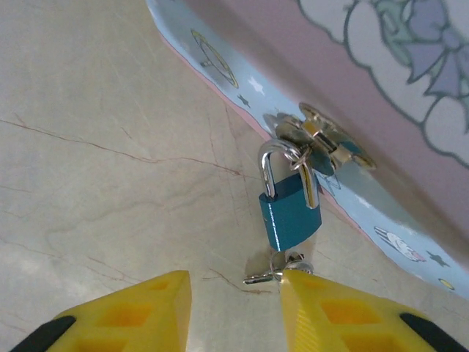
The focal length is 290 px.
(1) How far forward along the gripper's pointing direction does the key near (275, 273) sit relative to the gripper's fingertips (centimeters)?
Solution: 3 centimetres.
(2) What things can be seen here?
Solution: I can see a teal padlock, some small keys, a pink and blue decorated box with a metal latch, and a yellow gripper.
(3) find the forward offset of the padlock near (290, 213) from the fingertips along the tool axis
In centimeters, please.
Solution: 3 centimetres.
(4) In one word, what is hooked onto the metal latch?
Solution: Padlock
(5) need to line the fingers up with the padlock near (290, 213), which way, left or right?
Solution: Right.
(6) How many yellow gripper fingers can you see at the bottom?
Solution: There are two yellow gripper fingers.
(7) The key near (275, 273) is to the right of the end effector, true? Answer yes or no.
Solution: Yes.
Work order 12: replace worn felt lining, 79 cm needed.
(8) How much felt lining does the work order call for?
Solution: 79 cm
